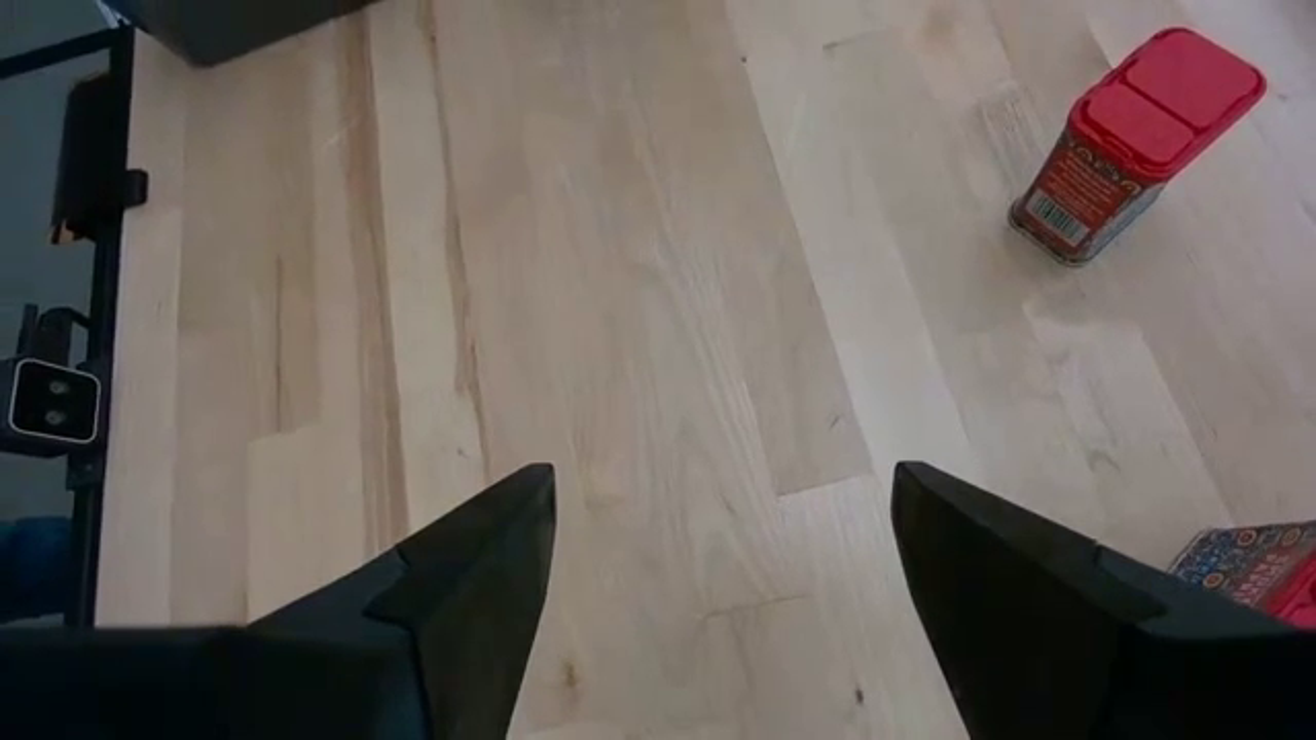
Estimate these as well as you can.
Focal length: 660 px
[request] Does a 2 centimeters opening suffice to grasp the red-lidded spice box located at x=1173, y=99 across its width? Reply YES or NO.
[reply] NO
